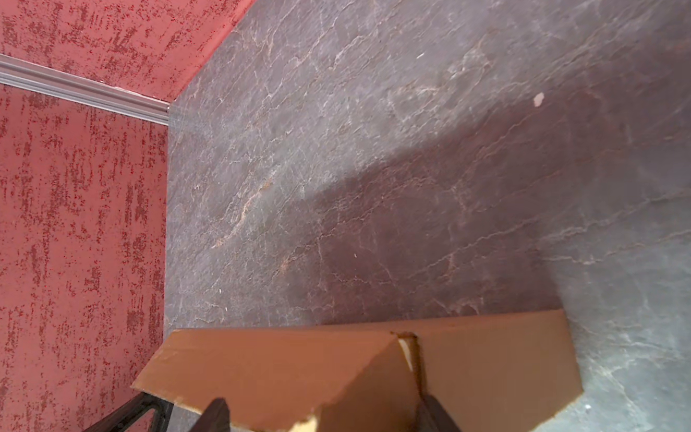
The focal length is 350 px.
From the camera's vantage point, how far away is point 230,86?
1.690 ft

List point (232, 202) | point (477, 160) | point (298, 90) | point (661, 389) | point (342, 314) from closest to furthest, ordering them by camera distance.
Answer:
point (661, 389) → point (477, 160) → point (342, 314) → point (298, 90) → point (232, 202)

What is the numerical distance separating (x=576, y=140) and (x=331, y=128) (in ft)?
0.676

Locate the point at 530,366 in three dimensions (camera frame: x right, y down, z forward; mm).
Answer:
(77, 59, 155)

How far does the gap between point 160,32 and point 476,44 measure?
53.0 cm

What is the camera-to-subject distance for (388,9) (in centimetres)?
30.9

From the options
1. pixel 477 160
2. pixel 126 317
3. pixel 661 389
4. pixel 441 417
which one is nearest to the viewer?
pixel 441 417

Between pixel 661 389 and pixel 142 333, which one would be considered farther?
pixel 142 333

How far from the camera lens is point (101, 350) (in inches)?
24.08

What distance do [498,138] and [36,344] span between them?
73.4 centimetres

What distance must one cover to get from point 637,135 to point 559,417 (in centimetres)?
14.3

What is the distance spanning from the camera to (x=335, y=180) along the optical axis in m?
0.338

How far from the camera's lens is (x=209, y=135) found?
0.555 meters

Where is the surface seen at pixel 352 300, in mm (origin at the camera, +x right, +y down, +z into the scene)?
(4, 69, 311)

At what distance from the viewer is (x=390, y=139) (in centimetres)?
29.6

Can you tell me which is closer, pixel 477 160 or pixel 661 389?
pixel 661 389

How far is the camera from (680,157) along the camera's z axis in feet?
0.578

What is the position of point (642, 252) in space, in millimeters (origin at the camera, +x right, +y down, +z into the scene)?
(143, 16, 183)

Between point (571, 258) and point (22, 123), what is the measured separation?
82.2cm

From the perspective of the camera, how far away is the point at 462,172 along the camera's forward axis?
249 millimetres

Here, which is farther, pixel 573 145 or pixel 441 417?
pixel 573 145

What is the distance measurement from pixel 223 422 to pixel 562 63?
0.238 metres

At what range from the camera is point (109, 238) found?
65.2cm
